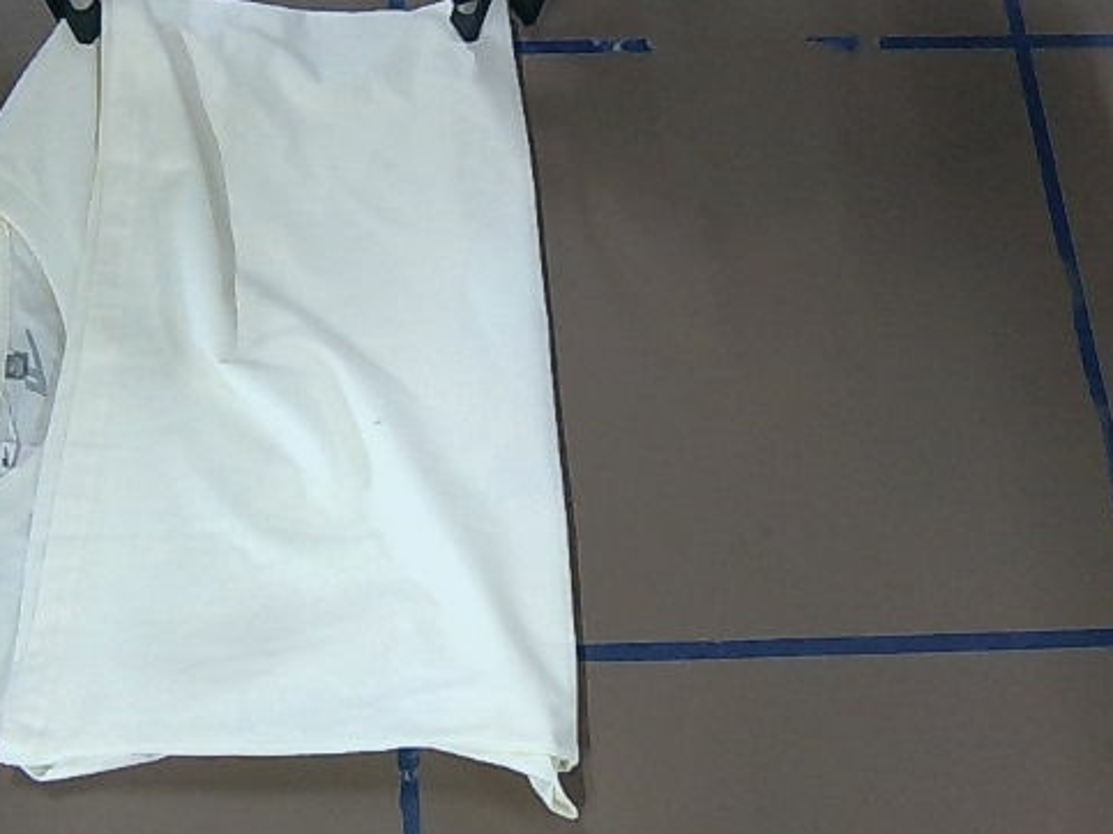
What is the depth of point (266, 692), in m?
0.802
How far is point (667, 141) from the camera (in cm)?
97.5
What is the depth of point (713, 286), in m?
0.937
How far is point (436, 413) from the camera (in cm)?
88.2
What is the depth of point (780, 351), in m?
0.918
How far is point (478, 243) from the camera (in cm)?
91.8
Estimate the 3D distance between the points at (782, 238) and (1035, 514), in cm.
22.0
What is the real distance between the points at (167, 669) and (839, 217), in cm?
47.7
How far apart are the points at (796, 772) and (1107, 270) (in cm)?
37.6
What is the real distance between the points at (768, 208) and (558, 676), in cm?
33.1
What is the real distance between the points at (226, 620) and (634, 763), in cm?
22.3
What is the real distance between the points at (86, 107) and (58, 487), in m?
0.214
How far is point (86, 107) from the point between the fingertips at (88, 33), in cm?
4.3
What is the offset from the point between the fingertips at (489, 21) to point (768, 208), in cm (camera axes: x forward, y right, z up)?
-2.6, 16.9, -12.0
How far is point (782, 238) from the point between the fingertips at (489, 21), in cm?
22.7
